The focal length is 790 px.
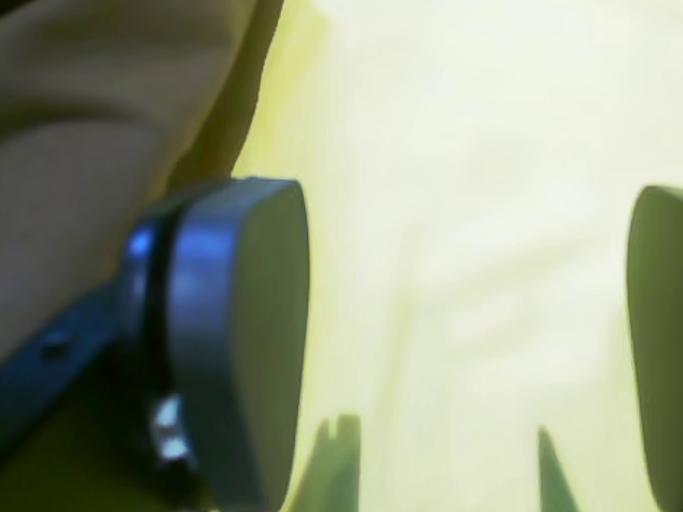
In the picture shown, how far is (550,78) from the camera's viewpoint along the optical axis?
256mm

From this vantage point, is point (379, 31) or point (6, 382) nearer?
point (6, 382)

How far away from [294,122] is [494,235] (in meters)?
0.070

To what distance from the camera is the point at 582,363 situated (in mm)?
230

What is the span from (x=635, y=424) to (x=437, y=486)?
0.063m

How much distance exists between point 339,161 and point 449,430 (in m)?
0.087

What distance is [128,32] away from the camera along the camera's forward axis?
0.645 feet

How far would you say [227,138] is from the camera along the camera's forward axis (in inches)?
9.59

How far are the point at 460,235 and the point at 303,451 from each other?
0.078m

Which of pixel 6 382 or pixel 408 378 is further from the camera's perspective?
pixel 408 378

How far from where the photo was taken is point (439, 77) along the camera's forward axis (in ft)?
0.834

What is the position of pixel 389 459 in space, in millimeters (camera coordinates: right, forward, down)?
(14, 220, 56)

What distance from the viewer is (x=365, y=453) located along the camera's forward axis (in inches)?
8.64

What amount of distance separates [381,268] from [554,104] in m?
0.081

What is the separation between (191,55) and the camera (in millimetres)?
205

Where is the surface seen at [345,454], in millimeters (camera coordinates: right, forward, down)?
(2, 219, 55)

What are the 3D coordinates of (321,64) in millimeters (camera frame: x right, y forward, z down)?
(-5, 253, -60)

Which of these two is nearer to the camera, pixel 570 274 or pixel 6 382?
pixel 6 382

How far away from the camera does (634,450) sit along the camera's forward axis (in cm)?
22.3

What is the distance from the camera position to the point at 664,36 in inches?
10.40

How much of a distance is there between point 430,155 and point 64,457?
0.608 ft
